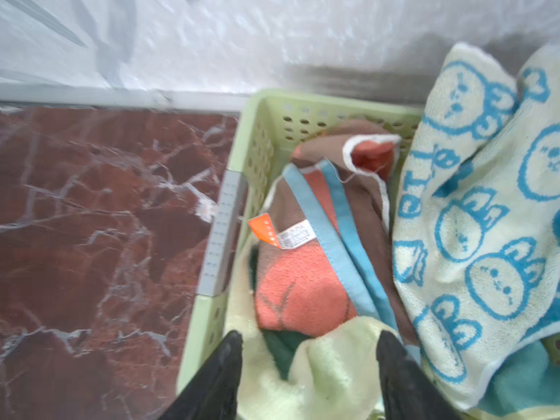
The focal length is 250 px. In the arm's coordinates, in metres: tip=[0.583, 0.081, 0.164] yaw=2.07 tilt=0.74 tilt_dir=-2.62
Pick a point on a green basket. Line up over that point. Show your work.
Green basket: at (264, 130)
Where the gripper would land: (306, 312)
Error right in the picture ≈ -0.032 m
Error up in the picture ≈ 0.128 m
Picture right, in the arm's axes = (cos(yaw), sin(yaw)) = (cos(2.07), sin(2.07)) = (-0.479, 0.878)
Picture up, in the arm's axes = (-sin(yaw), cos(yaw)) = (-0.878, -0.479)
Move = error right × picture right + error up × picture up = -0.032 × (-0.479, 0.878) + 0.128 × (-0.878, -0.479) = (-0.097, -0.089) m
Target = tip + move = (0.583, 0.081) + (-0.097, -0.089) = (0.486, -0.008) m
Length of the move = √((-0.097)² + (-0.089)²) = 0.132 m
Lined up before the move (within 0.02 m)? 0.132 ≥ 0.02, so no
